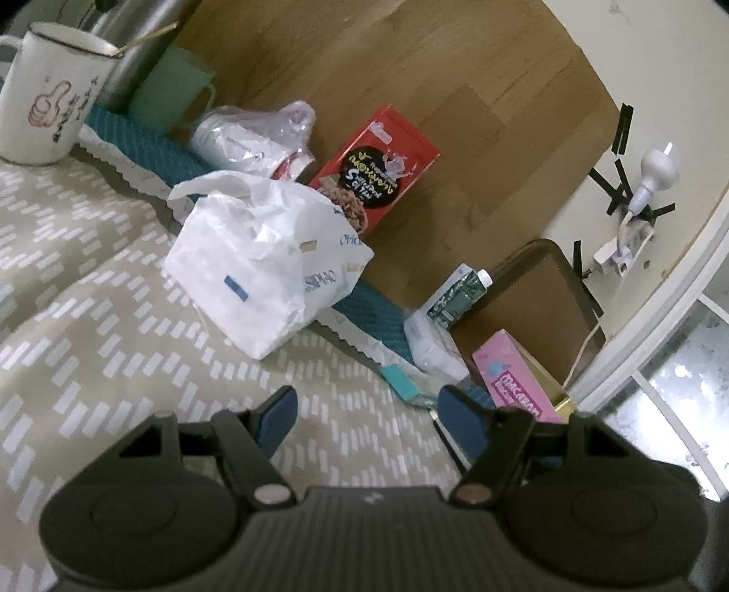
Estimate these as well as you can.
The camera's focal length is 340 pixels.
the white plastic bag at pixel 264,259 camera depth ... 163 mm
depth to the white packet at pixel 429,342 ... 348 mm
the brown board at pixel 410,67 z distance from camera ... 387 mm
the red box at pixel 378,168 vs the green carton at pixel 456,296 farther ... the green carton
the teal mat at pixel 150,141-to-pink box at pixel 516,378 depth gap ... 155 mm
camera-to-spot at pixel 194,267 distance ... 170 mm
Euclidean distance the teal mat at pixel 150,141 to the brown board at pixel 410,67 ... 341 mm
